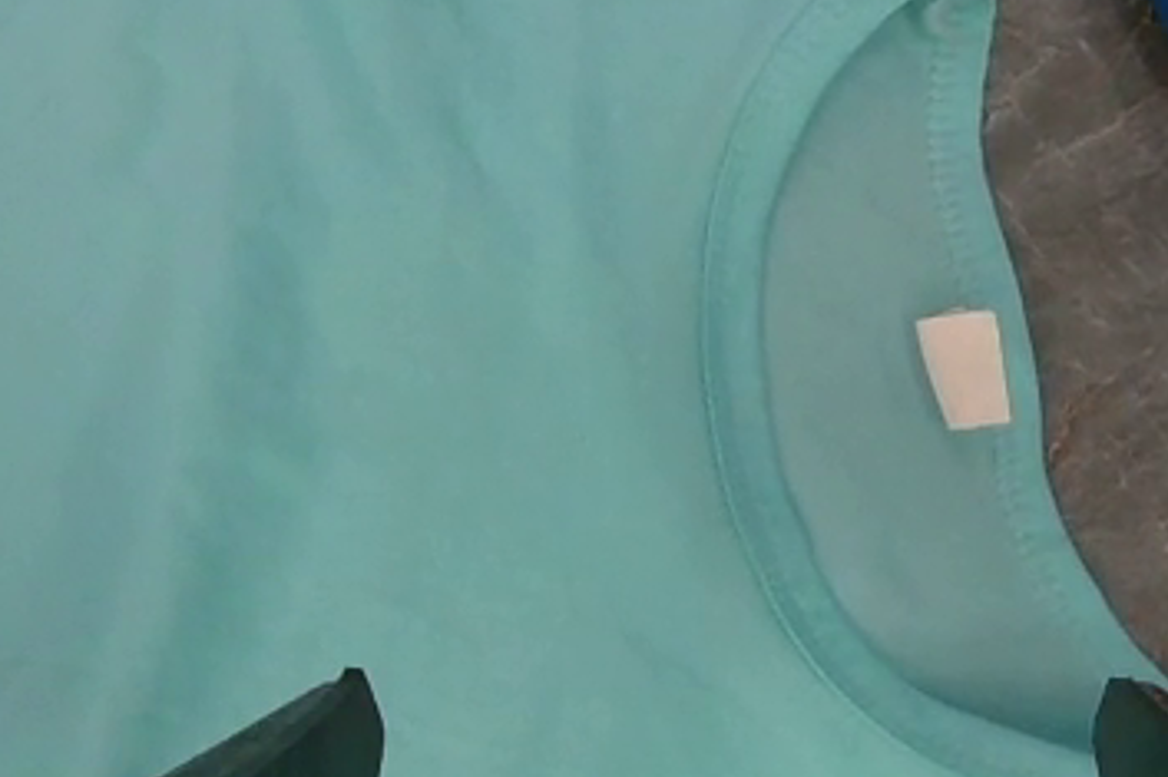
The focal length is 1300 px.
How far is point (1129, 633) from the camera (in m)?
0.294
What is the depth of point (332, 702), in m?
0.137
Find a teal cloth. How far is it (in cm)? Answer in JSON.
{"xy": [319, 206], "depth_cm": 29.0}
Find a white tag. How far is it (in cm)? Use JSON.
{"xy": [961, 345], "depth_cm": 28.5}
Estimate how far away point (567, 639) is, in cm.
28.6
